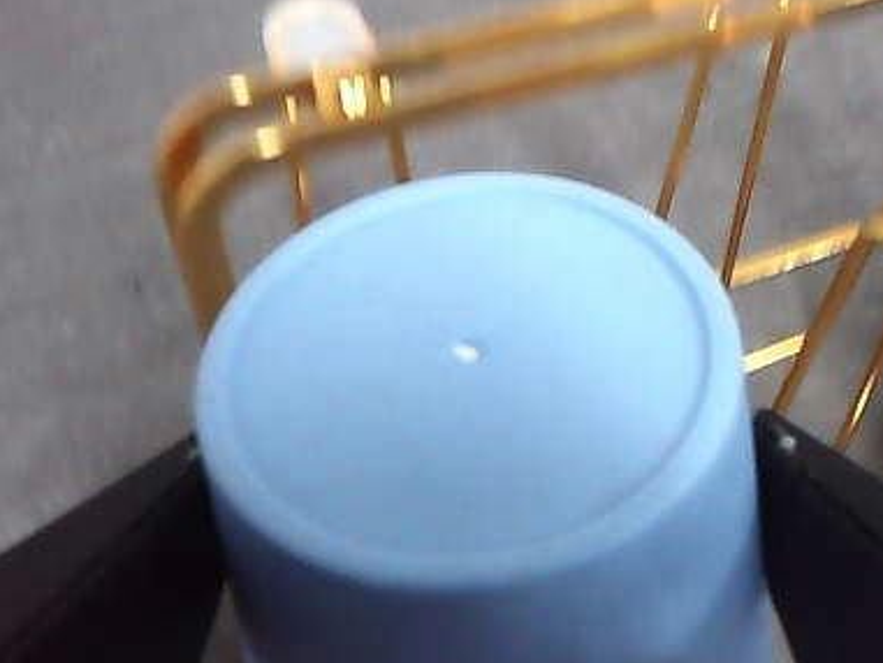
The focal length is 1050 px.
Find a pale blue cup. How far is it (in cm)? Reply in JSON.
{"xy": [471, 404], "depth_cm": 9.7}
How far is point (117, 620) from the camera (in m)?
0.097
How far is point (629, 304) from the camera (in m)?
0.103
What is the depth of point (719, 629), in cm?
10.1
